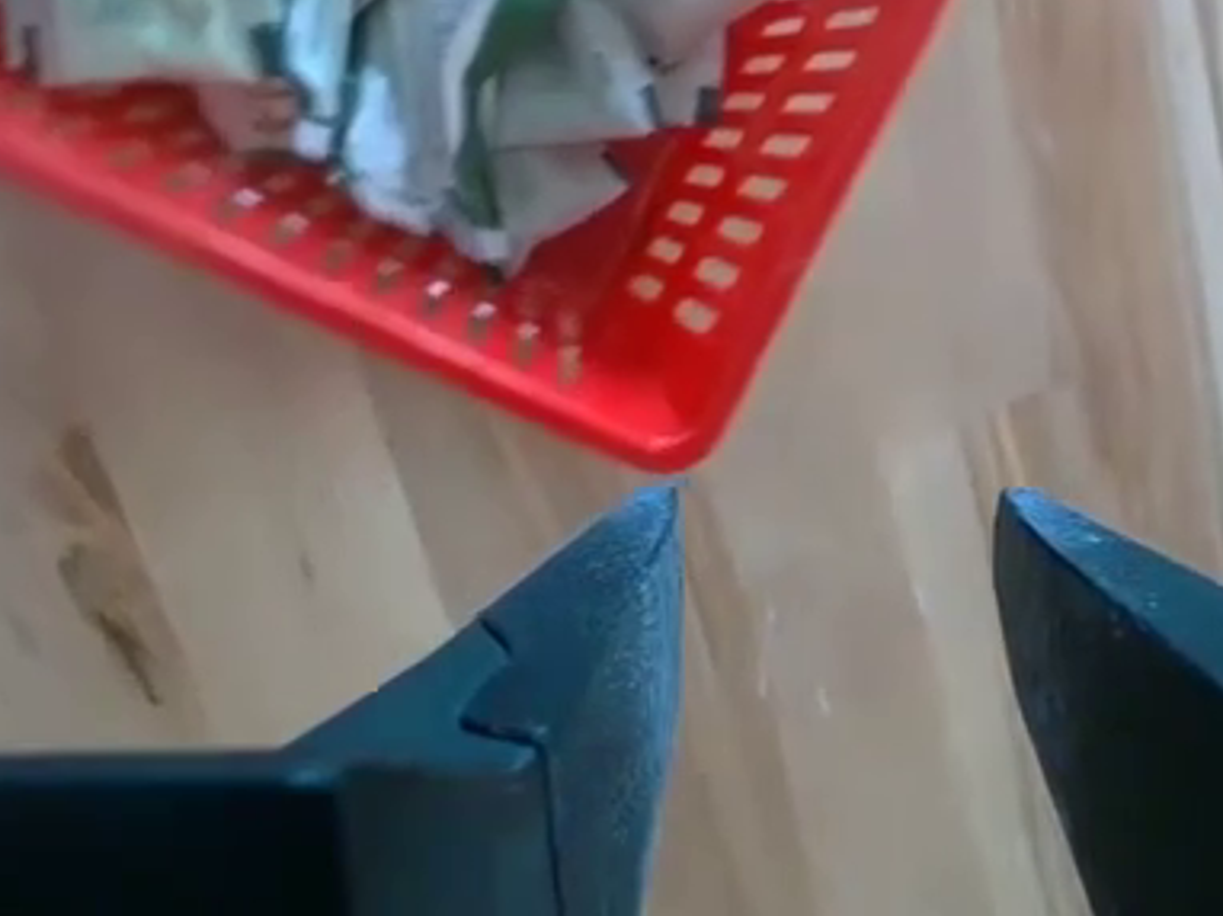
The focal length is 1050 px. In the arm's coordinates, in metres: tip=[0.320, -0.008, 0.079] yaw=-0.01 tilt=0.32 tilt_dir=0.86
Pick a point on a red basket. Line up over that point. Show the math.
Red basket: pixel (613, 344)
Spot straight below the gripper: (709, 390)
Error right in the picture ≈ -0.020 m
Error up in the picture ≈ 0.013 m
Picture right, in the arm's axes = (cos(yaw), sin(yaw)) = (cos(-0.01), sin(-0.01)) = (1.000, -0.010)
Picture up, in the arm's axes = (-sin(yaw), cos(yaw)) = (0.010, 1.000)
Move = error right × picture right + error up × picture up = -0.020 × (1.000, -0.010) + 0.013 × (0.010, 1.000) = (-0.020, 0.013) m
New position = tip + move = (0.320, -0.008) + (-0.020, 0.013) = (0.300, 0.005) m
Length of the move = √((-0.020)² + 0.013²) = 0.024 m
Lined up to begin with (within 0.02 m)? 0.024 ≥ 0.02, so no
